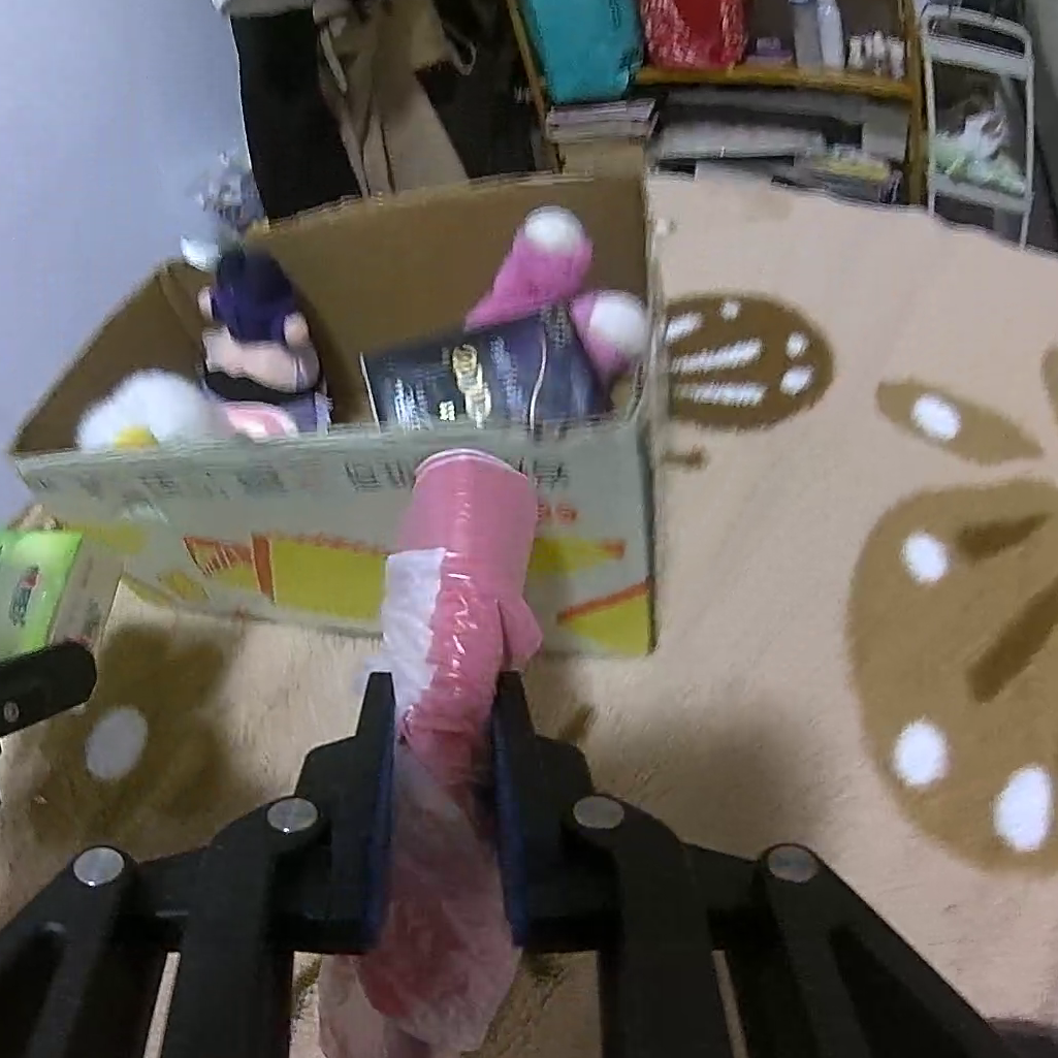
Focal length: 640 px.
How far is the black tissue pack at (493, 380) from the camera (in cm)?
17.7
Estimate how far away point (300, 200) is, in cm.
102.8
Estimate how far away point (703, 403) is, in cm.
27.1
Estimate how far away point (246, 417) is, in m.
0.261
